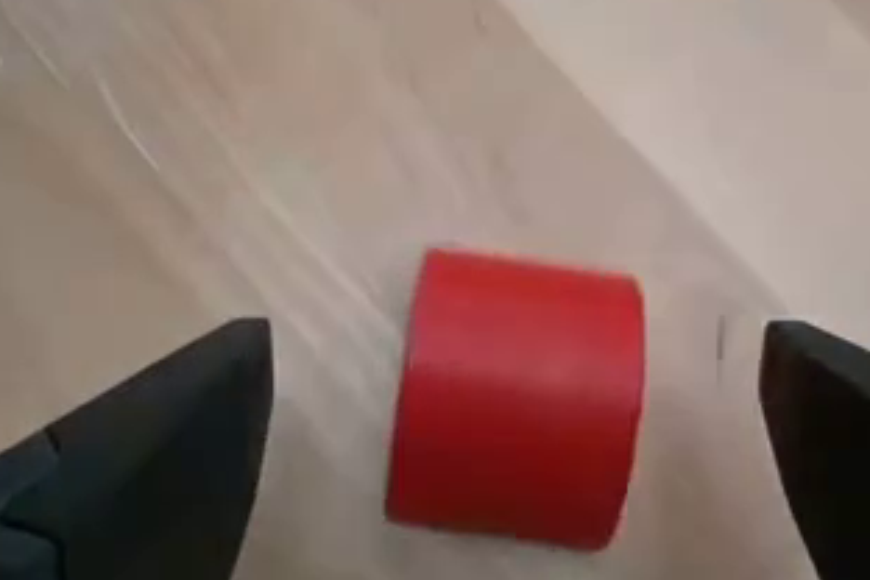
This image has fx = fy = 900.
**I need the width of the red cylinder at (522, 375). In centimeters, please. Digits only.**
3.0

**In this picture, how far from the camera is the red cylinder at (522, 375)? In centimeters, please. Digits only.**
11.2

